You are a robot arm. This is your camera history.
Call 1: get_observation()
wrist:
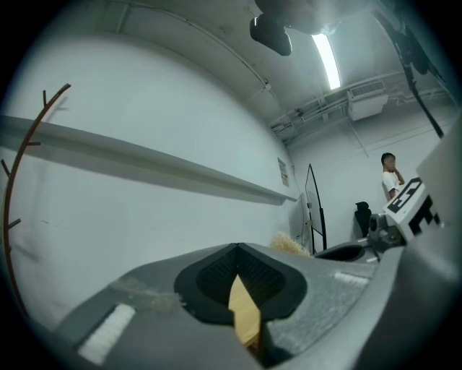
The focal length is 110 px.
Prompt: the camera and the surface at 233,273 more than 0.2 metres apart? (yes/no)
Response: no

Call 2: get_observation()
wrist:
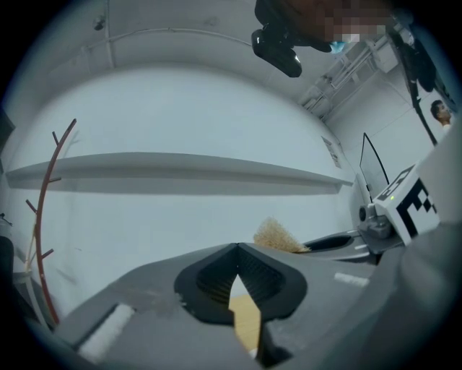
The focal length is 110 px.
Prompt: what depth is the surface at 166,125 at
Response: 0.453 metres

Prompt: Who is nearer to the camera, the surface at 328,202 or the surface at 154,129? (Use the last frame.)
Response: the surface at 154,129

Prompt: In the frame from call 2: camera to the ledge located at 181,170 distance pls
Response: 0.561 metres

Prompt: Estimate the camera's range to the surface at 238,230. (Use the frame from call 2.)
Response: 0.572 metres

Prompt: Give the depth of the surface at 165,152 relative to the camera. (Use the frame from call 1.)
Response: 0.547 metres

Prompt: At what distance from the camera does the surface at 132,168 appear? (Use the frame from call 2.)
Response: 0.467 metres

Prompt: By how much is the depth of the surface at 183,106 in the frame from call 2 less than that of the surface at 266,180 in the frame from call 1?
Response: 0.708 metres

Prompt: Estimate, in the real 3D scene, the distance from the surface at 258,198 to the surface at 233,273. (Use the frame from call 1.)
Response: 1.233 metres

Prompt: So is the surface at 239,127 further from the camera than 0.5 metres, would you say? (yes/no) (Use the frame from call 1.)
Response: yes

